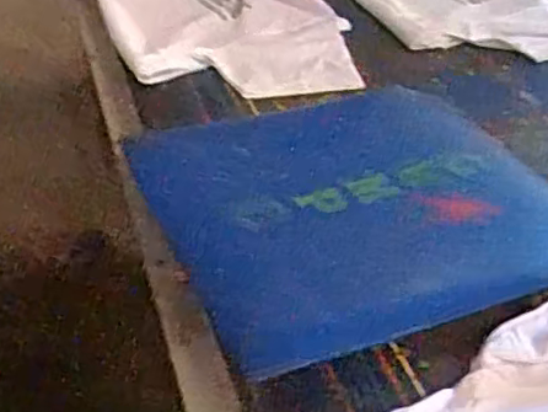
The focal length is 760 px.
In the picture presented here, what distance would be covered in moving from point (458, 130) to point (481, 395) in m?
0.395

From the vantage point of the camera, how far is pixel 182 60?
1.063 metres

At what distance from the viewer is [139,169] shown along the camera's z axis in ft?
2.977

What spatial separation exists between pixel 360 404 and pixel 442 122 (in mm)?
422

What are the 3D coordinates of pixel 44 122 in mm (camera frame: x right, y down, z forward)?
(-540, -198, 1819)

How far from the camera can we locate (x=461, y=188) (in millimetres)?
805

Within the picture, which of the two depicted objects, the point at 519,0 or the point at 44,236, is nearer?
the point at 519,0

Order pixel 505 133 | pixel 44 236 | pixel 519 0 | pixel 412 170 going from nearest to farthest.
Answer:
pixel 412 170 → pixel 505 133 → pixel 519 0 → pixel 44 236

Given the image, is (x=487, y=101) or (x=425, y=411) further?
(x=487, y=101)

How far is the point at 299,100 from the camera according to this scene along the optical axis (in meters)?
1.005

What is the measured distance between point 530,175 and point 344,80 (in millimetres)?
321

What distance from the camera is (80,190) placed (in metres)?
1.679

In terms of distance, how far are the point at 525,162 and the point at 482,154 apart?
0.051 meters

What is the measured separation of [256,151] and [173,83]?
256 mm

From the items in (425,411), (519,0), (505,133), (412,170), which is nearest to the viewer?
(425,411)

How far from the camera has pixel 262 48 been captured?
1.134 meters

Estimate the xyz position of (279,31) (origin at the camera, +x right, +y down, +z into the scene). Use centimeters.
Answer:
(0.9, -26.8, 116.4)

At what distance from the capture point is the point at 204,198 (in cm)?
84.5

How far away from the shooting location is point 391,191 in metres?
0.789

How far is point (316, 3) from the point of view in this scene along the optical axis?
1205 mm

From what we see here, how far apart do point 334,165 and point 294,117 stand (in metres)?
0.138

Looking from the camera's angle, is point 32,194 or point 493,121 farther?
point 32,194

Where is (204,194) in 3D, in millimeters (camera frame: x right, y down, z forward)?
(-77, -12, 848)
